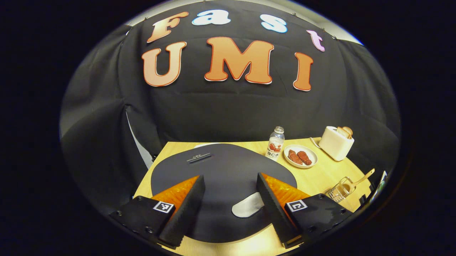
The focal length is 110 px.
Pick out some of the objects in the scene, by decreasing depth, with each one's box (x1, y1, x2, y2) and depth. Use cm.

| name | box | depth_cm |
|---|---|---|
| orange letter | [293, 52, 313, 91] | 53.5 |
| orange letter | [142, 42, 187, 87] | 50.1 |
| brown fried meat | [297, 151, 312, 165] | 49.7 |
| white plate | [283, 145, 318, 169] | 48.3 |
| orange letter | [204, 37, 274, 84] | 44.3 |
| plastic bottle | [265, 126, 285, 161] | 42.3 |

